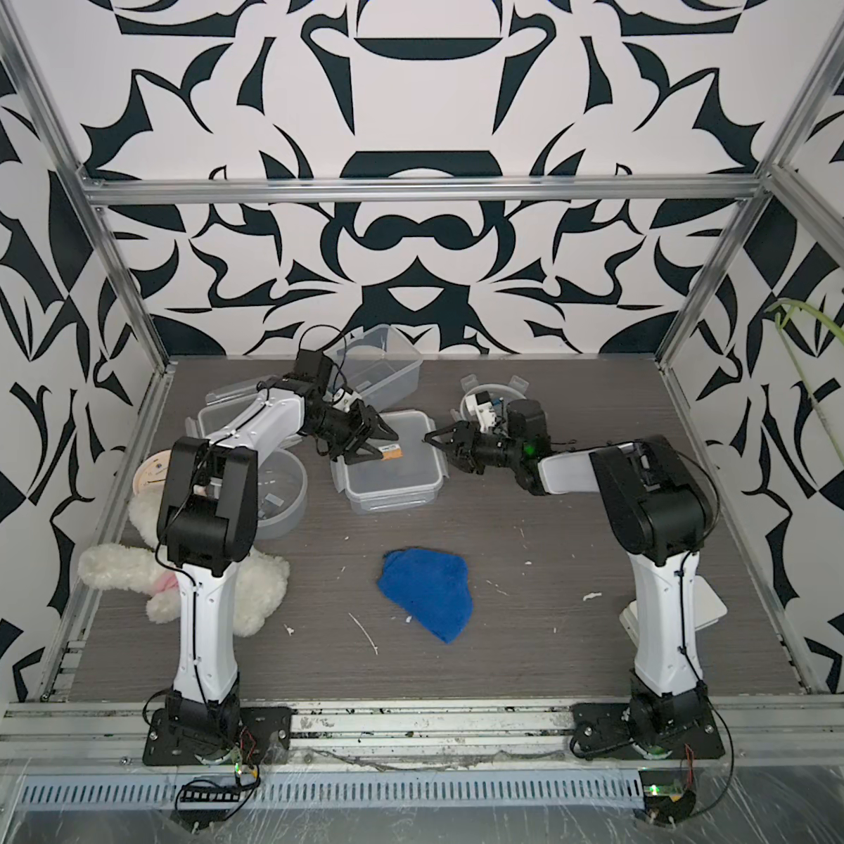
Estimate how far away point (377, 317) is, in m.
1.158
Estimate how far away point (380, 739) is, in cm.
76.2
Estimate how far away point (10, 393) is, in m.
0.793
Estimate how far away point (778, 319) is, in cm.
89.5
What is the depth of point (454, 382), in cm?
117.0
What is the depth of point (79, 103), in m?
0.848
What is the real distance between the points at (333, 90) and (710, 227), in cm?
74.5
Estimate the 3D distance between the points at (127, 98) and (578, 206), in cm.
78.6
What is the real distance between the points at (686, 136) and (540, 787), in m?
1.027
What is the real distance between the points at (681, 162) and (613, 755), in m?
0.944
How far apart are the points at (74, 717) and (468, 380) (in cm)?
90.3
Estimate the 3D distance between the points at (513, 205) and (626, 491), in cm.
61.7
